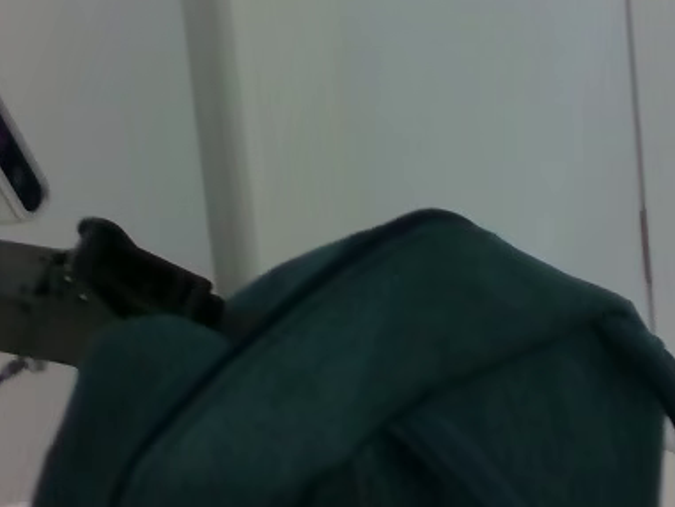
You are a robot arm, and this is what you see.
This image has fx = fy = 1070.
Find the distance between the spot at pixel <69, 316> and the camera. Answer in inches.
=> 14.4 in
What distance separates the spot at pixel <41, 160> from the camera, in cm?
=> 124.0 cm
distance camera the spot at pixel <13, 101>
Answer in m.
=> 1.222 m
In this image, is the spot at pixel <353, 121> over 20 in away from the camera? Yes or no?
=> yes
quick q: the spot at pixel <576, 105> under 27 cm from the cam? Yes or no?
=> no
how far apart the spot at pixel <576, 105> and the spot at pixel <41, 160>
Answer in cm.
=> 78.0 cm
